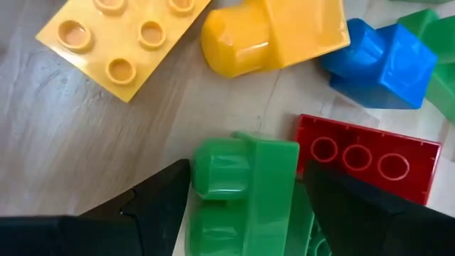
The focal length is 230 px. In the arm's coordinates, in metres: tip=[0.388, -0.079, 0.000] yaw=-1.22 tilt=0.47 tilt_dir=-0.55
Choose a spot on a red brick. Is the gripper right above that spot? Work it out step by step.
Red brick: pixel (366, 158)
Going straight down, the gripper lands at: (250, 170)
Offset right in the picture ~ 0.056 m
Offset up in the picture ~ 0.005 m
Picture right, in the arm's axes = (cos(yaw), sin(yaw)) = (cos(-1.22), sin(-1.22)) = (0.344, -0.939)
Picture up, in the arm's axes = (-sin(yaw), cos(yaw)) = (0.939, 0.344)
Move = offset right * picture right + offset up * picture up = 0.056 * (0.344, -0.939) + 0.005 * (0.939, 0.344) = (0.024, -0.051) m
Target = tip + move = (0.388, -0.079) + (0.024, -0.051) = (0.412, -0.130) m
Distance to move = sqrt(0.024**2 + (-0.051)**2) = 0.056 m
Lined up (within 0.02 m)? 0.056 >= 0.02, so no
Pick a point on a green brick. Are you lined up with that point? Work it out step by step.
Green brick: pixel (244, 188)
Going straight down, the gripper lands at: (250, 170)
Offset right in the picture ~ -0.010 m
Offset up in the picture ~ -0.003 m
Picture right, in the arm's axes = (cos(yaw), sin(yaw)) = (cos(-1.22), sin(-1.22)) = (0.344, -0.939)
Picture up, in the arm's axes = (-sin(yaw), cos(yaw)) = (0.939, 0.344)
Move = offset right * picture right + offset up * picture up = -0.010 * (0.344, -0.939) + (-0.003) * (0.939, 0.344) = (-0.006, 0.008) m
Target = tip + move = (0.388, -0.079) + (-0.006, 0.008) = (0.382, -0.071) m
Distance to move = sqrt((-0.006)**2 + 0.008**2) = 0.010 m
Lined up (within 0.02 m)? 0.010 < 0.02, so yes
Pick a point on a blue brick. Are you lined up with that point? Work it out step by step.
Blue brick: pixel (379, 64)
Going straight down, the gripper lands at: (250, 170)
Offset right in the picture ~ 0.060 m
Offset up in the picture ~ 0.051 m
Picture right, in the arm's axes = (cos(yaw), sin(yaw)) = (cos(-1.22), sin(-1.22)) = (0.344, -0.939)
Picture up, in the arm's axes = (-sin(yaw), cos(yaw)) = (0.939, 0.344)
Move = offset right * picture right + offset up * picture up = 0.060 * (0.344, -0.939) + 0.051 * (0.939, 0.344) = (0.069, -0.039) m
Target = tip + move = (0.388, -0.079) + (0.069, -0.039) = (0.457, -0.118) m
Distance to move = sqrt(0.069**2 + (-0.039)**2) = 0.079 m
Lined up (within 0.02 m)? 0.079 >= 0.02, so no
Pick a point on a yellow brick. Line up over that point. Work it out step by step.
Yellow brick: pixel (116, 39)
Going straight down, the gripper lands at: (250, 170)
Offset right in the picture ~ -0.055 m
Offset up in the picture ~ 0.051 m
Picture right, in the arm's axes = (cos(yaw), sin(yaw)) = (cos(-1.22), sin(-1.22)) = (0.344, -0.939)
Picture up, in the arm's axes = (-sin(yaw), cos(yaw)) = (0.939, 0.344)
Move = offset right * picture right + offset up * picture up = -0.055 * (0.344, -0.939) + 0.051 * (0.939, 0.344) = (0.029, 0.069) m
Target = tip + move = (0.388, -0.079) + (0.029, 0.069) = (0.417, -0.010) m
Distance to move = sqrt(0.029**2 + 0.069**2) = 0.075 m
Lined up to begin with (within 0.02 m)? 0.075 >= 0.02, so no
